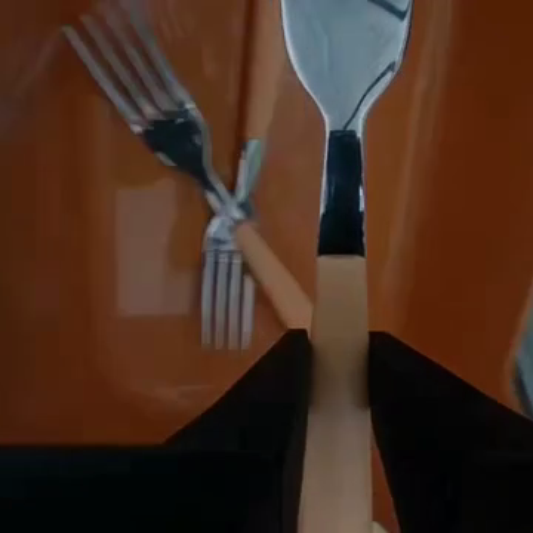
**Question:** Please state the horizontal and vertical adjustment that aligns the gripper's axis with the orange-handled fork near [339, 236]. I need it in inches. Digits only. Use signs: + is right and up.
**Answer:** (-0.1, 1.1)

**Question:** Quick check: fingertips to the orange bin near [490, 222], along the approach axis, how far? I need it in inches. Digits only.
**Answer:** 4.4

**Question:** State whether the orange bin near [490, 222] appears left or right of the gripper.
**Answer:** right

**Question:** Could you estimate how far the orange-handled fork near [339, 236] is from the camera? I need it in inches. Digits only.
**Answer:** 3.9

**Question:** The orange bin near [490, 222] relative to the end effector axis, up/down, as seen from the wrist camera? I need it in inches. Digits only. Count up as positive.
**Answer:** 0.1

